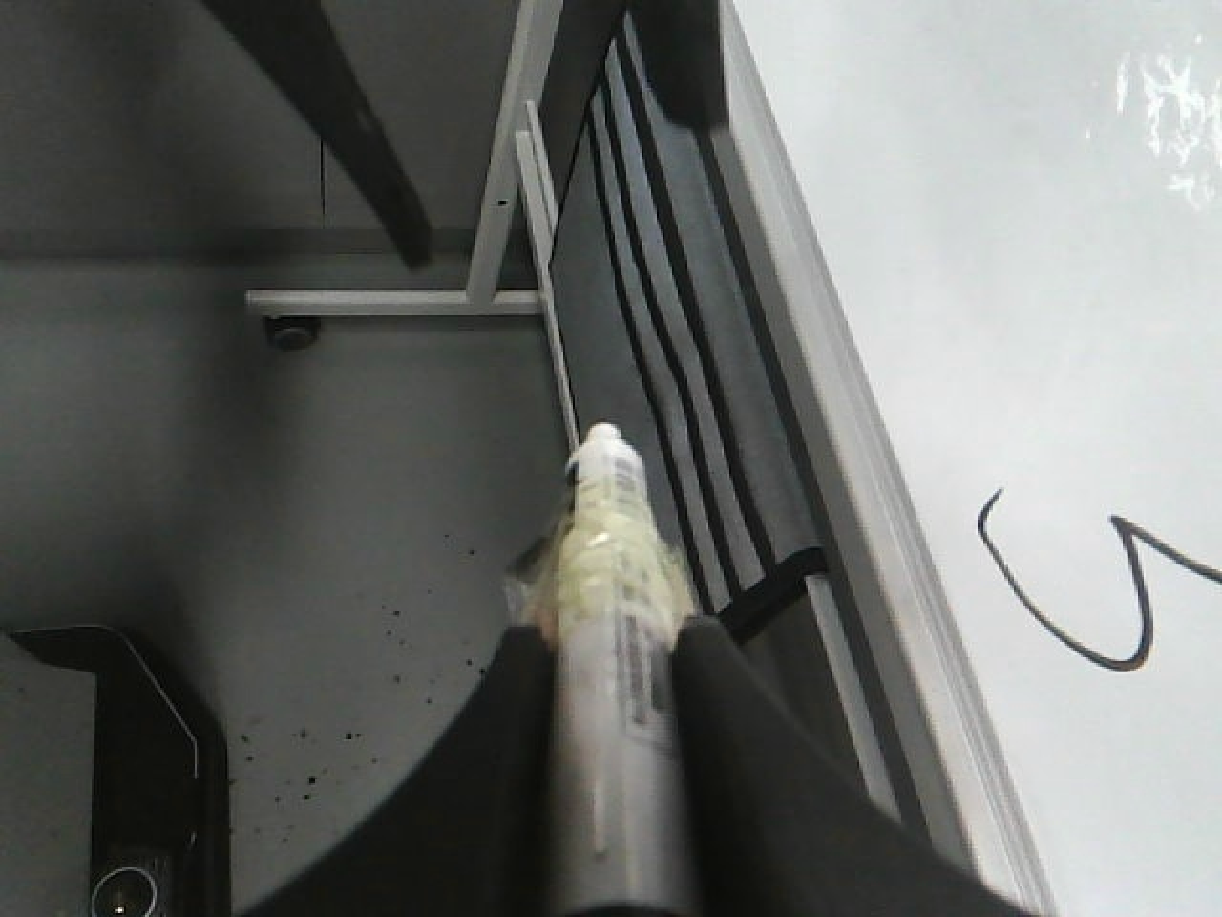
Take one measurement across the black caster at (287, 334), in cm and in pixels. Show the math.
True size ≈ 6.2 cm
Endpoints: (266, 334), (317, 334)
Apparent size = 317 − 266 = 51 px
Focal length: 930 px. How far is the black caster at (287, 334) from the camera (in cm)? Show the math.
Distance = focal length × true size ÷ apparent size = 930 × 6.2 ÷ 51 = 113.1 cm
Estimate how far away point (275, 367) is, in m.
1.185
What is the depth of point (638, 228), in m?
0.585
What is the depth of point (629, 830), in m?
0.081
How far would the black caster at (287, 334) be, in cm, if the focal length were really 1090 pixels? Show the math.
Distance = focal length × true size ÷ apparent size = 1090 × 6.2 ÷ 51 = 132.5 cm
